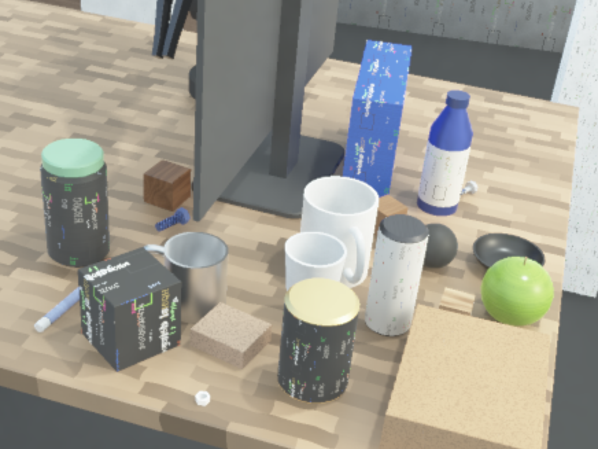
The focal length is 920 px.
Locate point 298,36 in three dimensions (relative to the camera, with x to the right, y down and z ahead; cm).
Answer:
(-0.1, -23.7, 117.7)

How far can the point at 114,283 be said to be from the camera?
0.932 meters

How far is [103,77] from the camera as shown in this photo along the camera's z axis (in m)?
1.539

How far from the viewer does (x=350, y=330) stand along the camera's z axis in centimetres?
89.3

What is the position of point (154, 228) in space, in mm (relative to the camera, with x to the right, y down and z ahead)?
(-184, 5, 1177)

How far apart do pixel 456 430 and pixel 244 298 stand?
1.049ft

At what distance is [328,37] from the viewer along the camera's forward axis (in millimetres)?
1454

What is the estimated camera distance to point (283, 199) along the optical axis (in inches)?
48.91

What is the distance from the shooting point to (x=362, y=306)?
1076 millimetres

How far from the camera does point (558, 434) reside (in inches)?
86.12

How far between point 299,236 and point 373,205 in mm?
108

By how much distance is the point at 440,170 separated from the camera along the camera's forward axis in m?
1.223

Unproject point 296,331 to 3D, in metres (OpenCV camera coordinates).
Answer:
(-0.002, 0.103, 0.888)

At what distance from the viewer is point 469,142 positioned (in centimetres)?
121.1
